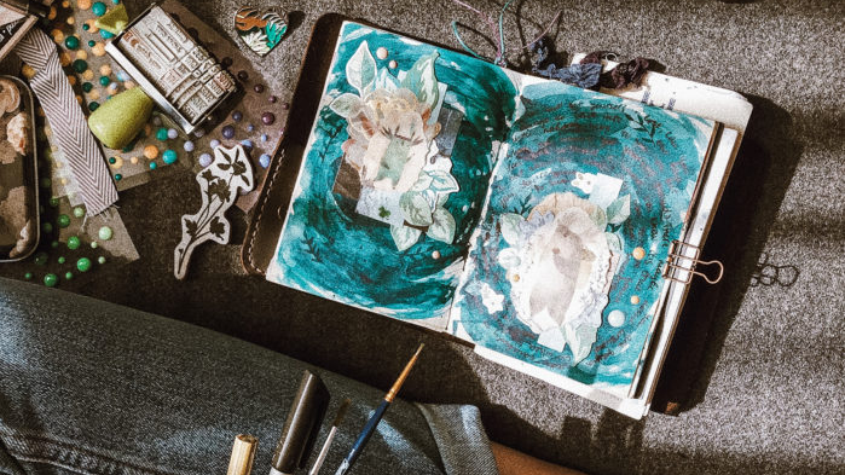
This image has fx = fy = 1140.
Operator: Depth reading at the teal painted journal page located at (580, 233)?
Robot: 587 millimetres
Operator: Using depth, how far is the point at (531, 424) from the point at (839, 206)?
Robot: 203 millimetres
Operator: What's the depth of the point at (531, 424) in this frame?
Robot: 635 millimetres
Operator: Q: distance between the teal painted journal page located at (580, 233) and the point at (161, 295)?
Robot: 236 millimetres
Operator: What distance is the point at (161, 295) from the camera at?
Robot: 645 millimetres
